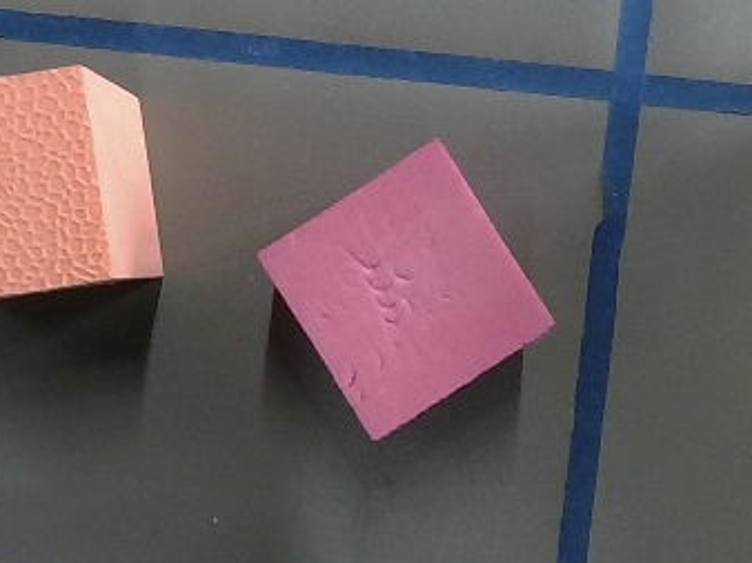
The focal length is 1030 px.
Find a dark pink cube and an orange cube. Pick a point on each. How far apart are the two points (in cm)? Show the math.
Dark pink cube: pixel (406, 285), depth ~ 28.3 cm
Orange cube: pixel (16, 183), depth ~ 28.5 cm
Offset across the image ~ 11.1 cm
Depth offset = 28.5 - 28.3 = 0.2 cm
Distance = sqrt(offset across the image**2 + depth offset**2) = sqrt(11.1**2 + 0.2**2) = 11.1 cm
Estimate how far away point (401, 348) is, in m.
0.283
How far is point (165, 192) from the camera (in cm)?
34.3
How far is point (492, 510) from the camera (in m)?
0.341
